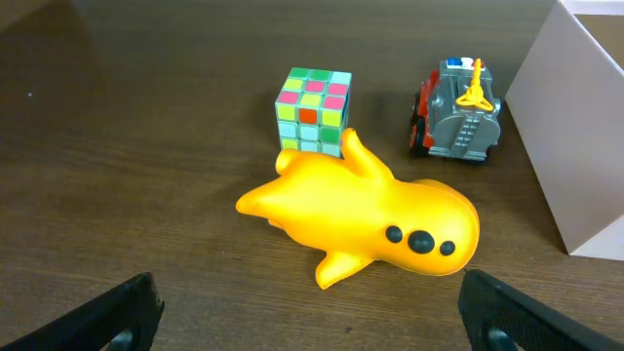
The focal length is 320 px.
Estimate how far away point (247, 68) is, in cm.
39.3
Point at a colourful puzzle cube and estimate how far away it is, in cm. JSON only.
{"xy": [312, 110], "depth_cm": 25.2}
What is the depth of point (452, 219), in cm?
17.5
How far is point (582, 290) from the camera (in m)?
0.21
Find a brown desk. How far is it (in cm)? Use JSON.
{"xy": [116, 146], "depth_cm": 30.9}
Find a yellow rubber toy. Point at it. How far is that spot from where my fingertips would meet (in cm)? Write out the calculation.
Where the fingertips would meet: pixel (310, 288), depth: about 9.5 cm
Yellow rubber toy: pixel (361, 219), depth: about 18.7 cm
Ahead = object depth - fingertip depth = 18.7 - 9.5 = 9.2 cm
Right of the fingertips: about 2.9 cm
Down from the fingertips: about -0.8 cm
Total distance = sqrt(ahead^2 + right^2 + down^2) = sqrt(9.2^2 + 2.9^2 + (-0.8)^2) = 9.7 cm
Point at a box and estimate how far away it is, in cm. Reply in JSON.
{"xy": [575, 136], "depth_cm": 22.3}
